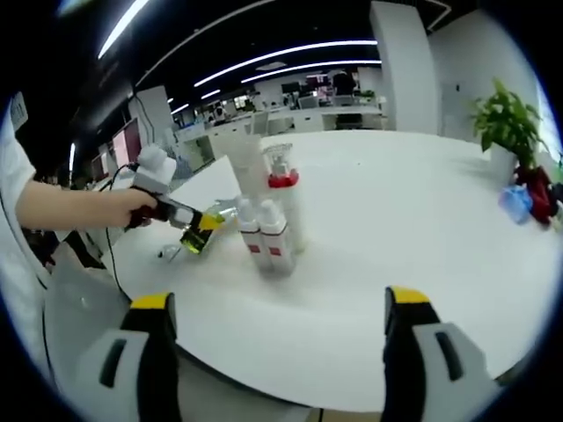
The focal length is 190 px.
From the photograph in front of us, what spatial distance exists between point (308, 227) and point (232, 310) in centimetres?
19.9

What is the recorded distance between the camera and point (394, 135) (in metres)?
0.793

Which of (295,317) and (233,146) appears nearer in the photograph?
(295,317)

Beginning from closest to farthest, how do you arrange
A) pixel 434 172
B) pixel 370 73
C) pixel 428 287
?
pixel 428 287
pixel 434 172
pixel 370 73

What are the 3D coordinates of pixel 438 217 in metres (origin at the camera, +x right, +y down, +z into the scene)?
(0.318, 0.014, 0.269)

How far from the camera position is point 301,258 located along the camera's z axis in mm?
281

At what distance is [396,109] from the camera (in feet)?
6.075

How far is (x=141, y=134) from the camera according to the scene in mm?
553

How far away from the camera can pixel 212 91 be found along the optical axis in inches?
174.45

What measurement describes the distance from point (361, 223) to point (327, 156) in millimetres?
408

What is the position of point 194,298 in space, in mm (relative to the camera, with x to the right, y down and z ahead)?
(-134, 139, 245)

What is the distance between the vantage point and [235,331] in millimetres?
193

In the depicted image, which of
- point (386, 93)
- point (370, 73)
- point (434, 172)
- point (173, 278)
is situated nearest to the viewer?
point (173, 278)

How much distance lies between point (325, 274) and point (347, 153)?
1.750 feet

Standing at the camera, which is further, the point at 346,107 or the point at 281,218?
the point at 346,107

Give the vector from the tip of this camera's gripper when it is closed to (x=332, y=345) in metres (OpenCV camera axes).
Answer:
(0.046, 0.093, 0.030)

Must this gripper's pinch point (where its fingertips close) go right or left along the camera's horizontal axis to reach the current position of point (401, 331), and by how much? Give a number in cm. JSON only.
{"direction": "right", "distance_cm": 4.0}

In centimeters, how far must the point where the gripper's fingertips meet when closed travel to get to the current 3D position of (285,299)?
11.5

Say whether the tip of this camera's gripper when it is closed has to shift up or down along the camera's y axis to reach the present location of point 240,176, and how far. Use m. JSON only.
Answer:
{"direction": "up", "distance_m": 0.104}

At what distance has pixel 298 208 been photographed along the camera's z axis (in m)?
0.252

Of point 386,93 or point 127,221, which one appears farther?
point 386,93

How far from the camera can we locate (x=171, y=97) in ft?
12.892

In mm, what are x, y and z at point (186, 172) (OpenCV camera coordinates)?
(-1884, -757, 3319)

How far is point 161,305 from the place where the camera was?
0.075 m

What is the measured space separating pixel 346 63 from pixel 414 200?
18.737ft

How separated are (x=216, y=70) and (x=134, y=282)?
5391mm

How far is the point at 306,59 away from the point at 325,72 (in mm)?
657
